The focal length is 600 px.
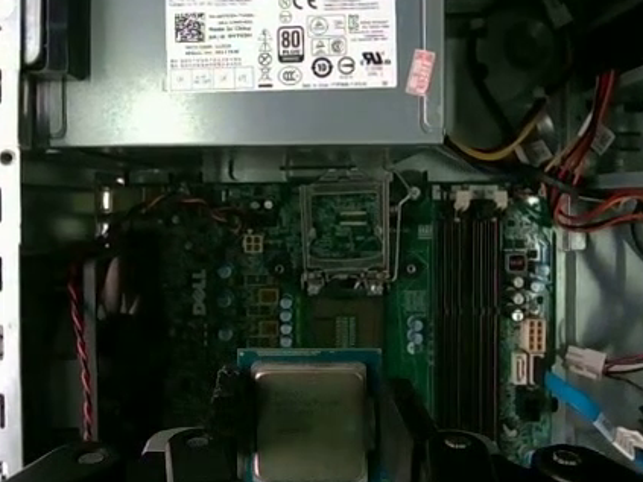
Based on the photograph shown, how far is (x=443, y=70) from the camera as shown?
0.201 m

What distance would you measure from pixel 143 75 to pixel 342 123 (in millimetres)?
70

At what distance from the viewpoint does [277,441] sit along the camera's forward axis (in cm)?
16.1

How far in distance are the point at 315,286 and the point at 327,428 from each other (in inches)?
7.32

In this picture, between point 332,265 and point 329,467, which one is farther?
point 332,265

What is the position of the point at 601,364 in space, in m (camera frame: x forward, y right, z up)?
(0.344, 0.155, -0.068)

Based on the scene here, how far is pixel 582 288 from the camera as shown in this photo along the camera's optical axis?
36.6cm

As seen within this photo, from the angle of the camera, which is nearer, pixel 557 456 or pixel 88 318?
pixel 557 456

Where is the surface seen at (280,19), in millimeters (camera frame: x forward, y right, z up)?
(199, -14, 75)

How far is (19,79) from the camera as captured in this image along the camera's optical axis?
7.26 inches

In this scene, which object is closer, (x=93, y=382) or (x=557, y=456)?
(x=557, y=456)

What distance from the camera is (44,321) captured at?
20.2cm

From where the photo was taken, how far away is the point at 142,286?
0.924 ft

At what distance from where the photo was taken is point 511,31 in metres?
0.350

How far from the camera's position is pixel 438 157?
1.160ft

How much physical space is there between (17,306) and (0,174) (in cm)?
4.2

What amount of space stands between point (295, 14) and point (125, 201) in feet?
0.531

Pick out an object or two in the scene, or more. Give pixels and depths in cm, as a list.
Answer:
- motherboard (266, 304): 34.6 cm
- power supply (251, 82): 20.0 cm
